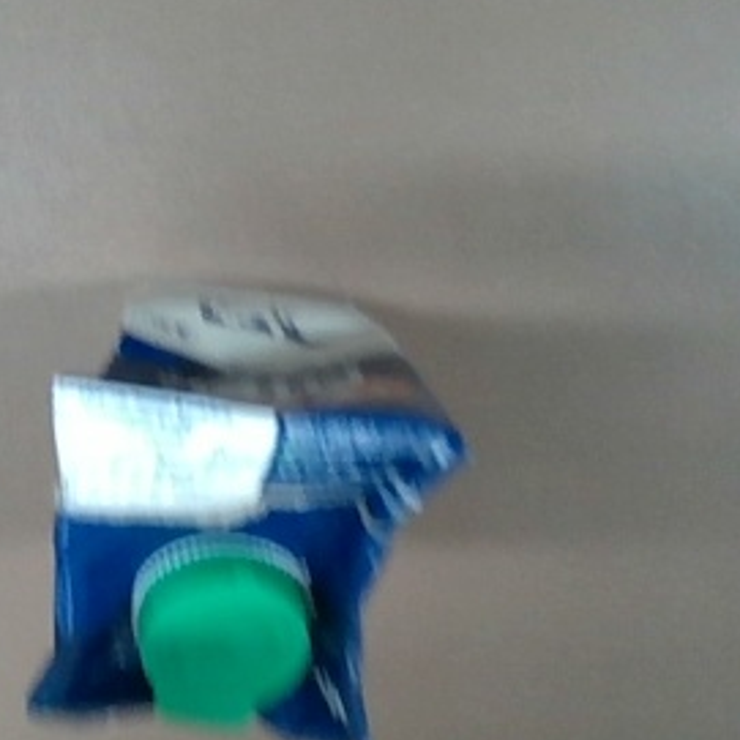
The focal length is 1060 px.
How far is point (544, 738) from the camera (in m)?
0.404
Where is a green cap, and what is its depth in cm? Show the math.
Position in the image: (222, 602)
Edge pixels: (135, 632), (309, 632)
Size in pixels = 309 - 135 = 174 px
Actual size ≈ 3.0 cm
Distance from the camera = focal length × actual size / size in pixels = 1060 × 3.0 / 174 = 18.3 cm
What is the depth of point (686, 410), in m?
0.374
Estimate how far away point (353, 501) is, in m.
0.180
